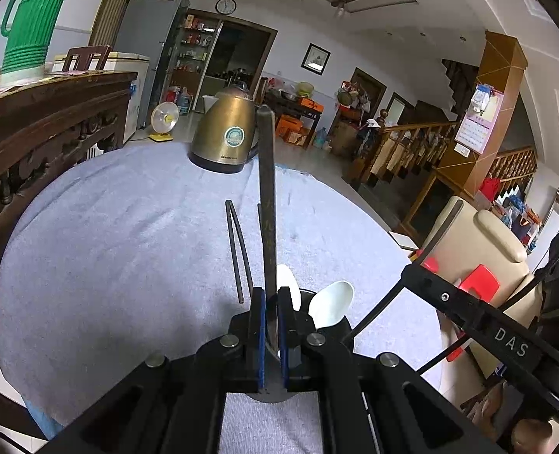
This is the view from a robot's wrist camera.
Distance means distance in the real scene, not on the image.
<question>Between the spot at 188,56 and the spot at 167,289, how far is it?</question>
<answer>It's about 4.61 metres.</answer>
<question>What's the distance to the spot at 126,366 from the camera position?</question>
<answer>Around 0.16 metres.</answer>
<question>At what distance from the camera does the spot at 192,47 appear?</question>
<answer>Roughly 3.19 metres from the viewpoint.</answer>
